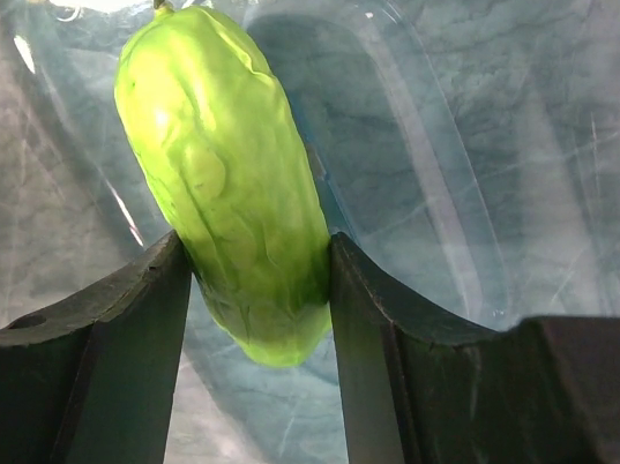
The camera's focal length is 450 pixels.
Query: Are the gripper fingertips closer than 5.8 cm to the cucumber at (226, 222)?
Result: yep
